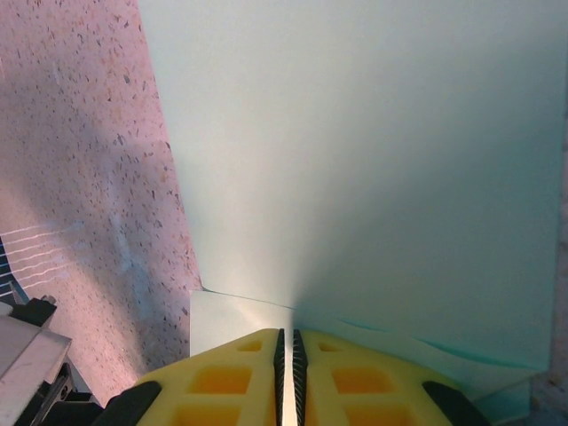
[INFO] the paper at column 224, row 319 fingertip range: 3.4 centimetres
